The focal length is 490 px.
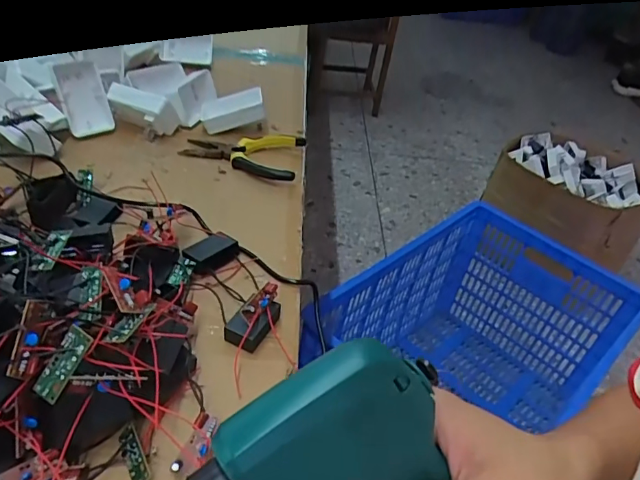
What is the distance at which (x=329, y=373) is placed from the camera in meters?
0.204

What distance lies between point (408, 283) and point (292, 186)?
717mm

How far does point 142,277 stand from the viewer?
435 millimetres

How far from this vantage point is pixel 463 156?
2313 millimetres

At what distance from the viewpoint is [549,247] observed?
48.14 inches

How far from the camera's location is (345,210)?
6.051 feet

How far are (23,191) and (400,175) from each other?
179.4 centimetres

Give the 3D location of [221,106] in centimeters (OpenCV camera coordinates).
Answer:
(-14.3, -19.2, 71.3)

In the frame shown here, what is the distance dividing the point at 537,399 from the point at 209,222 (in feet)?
3.555

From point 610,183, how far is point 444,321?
2.367ft

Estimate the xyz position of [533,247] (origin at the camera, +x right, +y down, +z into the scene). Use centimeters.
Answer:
(52.9, 1.9, 123.7)

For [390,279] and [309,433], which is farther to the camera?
[390,279]

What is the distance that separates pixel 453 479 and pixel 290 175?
0.419 metres

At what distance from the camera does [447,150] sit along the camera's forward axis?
2339 mm

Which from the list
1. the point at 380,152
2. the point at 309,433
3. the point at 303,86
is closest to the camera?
the point at 309,433

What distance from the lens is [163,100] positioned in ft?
2.060

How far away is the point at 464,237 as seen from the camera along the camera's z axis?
1.305 metres

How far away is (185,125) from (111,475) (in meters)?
0.478

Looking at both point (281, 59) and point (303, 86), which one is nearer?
point (303, 86)

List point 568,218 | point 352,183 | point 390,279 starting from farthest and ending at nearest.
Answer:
point 352,183, point 568,218, point 390,279

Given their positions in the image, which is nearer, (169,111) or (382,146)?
(169,111)

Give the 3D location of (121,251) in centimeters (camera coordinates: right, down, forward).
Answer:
(-18.0, 1.1, 44.0)

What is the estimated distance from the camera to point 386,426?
212 mm
